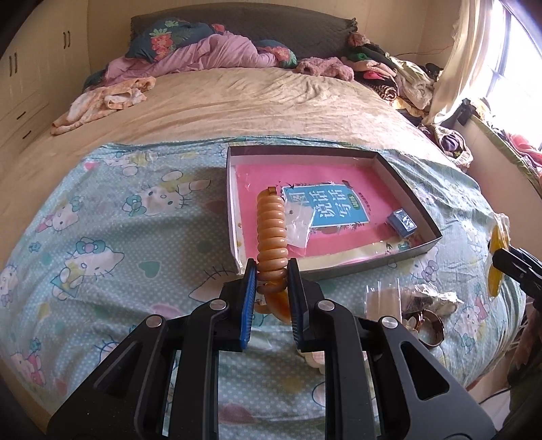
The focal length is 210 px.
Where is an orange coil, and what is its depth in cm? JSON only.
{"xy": [271, 233], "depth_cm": 11.6}
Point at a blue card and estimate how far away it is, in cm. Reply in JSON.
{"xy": [335, 205], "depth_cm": 30.1}
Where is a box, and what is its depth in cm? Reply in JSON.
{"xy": [337, 249], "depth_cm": 25.2}
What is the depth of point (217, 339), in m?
0.065
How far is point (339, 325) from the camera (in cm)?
6.5
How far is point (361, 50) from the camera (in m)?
1.246
